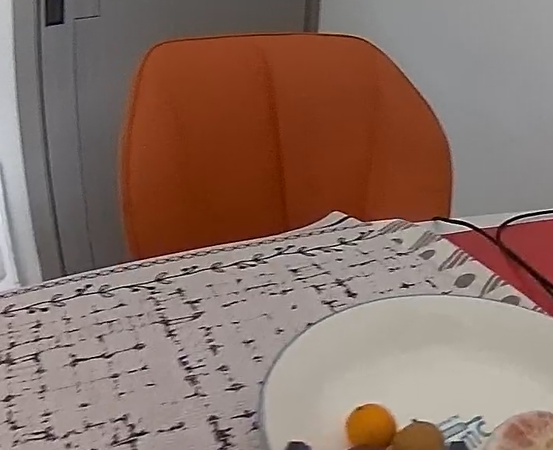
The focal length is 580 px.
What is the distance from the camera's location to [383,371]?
1.023 ft

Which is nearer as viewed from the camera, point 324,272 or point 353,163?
point 324,272

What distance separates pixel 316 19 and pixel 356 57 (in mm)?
977

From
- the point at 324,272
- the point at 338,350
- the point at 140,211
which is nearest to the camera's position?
the point at 338,350

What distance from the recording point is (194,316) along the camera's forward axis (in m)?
0.385

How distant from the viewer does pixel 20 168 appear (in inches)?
59.99

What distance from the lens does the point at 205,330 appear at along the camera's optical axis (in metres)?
0.368

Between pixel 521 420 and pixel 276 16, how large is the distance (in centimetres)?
159.5

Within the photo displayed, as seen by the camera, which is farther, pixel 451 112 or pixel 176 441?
pixel 451 112

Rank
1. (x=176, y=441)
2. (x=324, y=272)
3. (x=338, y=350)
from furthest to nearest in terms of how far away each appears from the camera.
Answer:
(x=324, y=272)
(x=338, y=350)
(x=176, y=441)

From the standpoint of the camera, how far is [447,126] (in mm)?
1240

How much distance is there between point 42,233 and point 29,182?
159mm

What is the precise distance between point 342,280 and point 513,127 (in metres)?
0.790

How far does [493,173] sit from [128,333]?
0.950m

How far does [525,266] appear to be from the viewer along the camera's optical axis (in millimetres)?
450

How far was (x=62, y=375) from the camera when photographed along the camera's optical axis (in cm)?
33.1

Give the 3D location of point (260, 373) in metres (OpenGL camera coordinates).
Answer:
(-0.010, -0.086, -0.333)

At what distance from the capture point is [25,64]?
142.7cm

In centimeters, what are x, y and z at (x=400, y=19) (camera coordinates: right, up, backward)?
(28.6, 51.5, -134.7)

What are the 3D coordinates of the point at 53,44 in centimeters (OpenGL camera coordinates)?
(-61.6, 50.1, -144.2)

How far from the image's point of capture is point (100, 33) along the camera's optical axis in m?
1.485

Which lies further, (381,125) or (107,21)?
(107,21)

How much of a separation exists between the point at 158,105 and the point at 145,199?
118 millimetres
